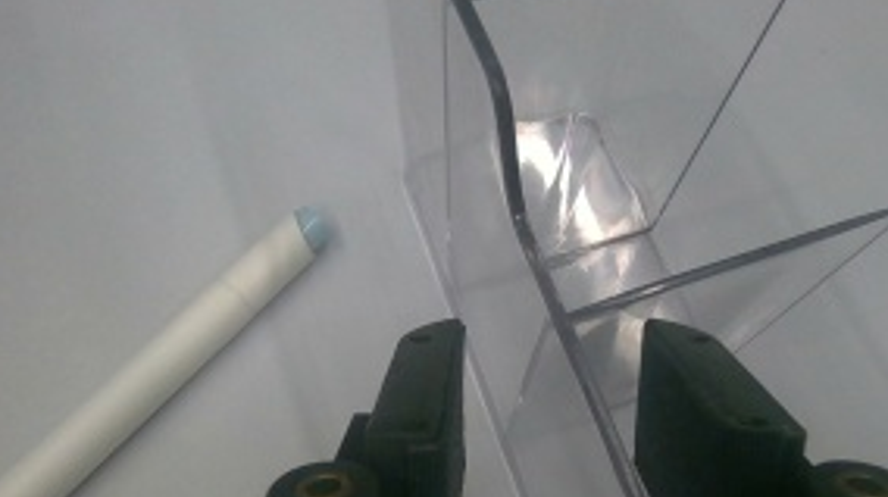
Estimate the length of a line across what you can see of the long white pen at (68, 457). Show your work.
Actual size ~ 1.2 cm
Edges: (48, 436), (87, 477)
Apparent size = sqrt((87 - 48)**2 + (477 - 436)**2) = 57 px
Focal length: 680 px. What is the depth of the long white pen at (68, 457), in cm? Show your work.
Distance from the camera = focal length * actual size / apparent size = 680 * 1.2 / 57 = 14.3 cm
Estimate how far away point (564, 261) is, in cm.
18.6
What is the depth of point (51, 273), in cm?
17.4
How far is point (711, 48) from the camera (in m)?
0.217
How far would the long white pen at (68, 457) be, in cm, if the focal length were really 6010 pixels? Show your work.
Distance from the camera = focal length * actual size / apparent size = 6010 * 1.2 / 57 = 126.5 cm
